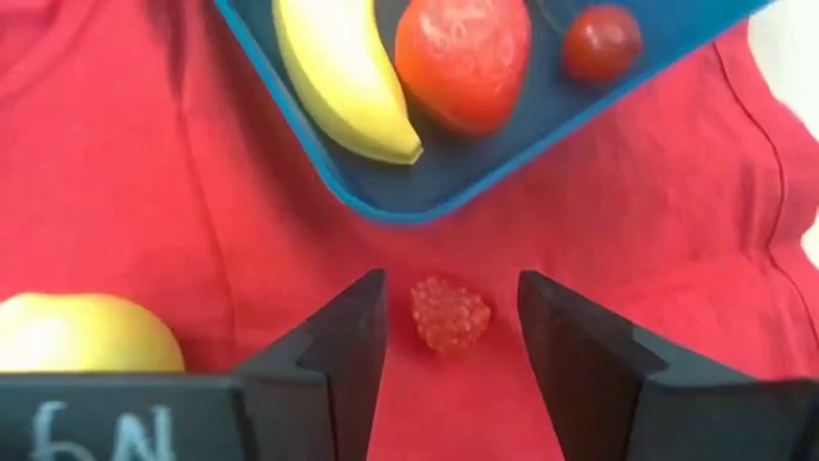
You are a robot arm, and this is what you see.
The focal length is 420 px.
What's the along-axis gap between the gripper tips and the red raspberry near (x=449, y=314)? -> About 26 millimeters.
gripper cam: up or down to line up with the red raspberry near (x=449, y=314)? -> Down, as the camera sees it.
How far is the red raspberry near (x=449, y=314) displaced sideways from the gripper fingers? -> Maybe 4 millimeters right.
